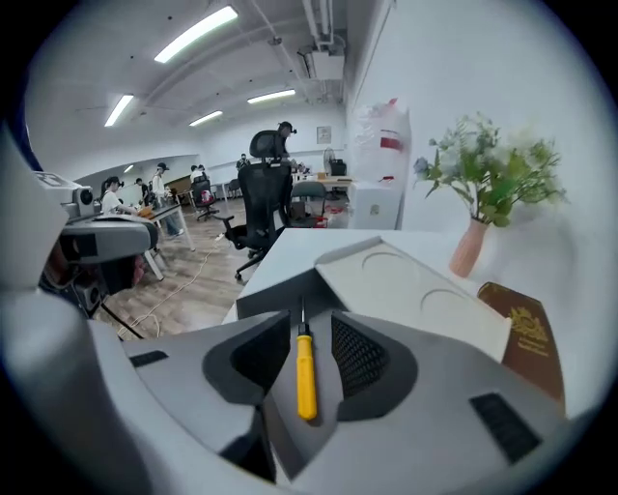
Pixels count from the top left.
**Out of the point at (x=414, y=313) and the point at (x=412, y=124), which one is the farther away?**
the point at (x=412, y=124)

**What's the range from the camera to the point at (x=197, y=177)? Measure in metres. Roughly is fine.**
3.6m

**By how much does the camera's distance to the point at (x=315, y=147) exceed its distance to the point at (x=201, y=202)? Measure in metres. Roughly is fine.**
0.7m

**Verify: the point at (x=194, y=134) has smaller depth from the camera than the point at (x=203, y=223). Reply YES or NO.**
NO

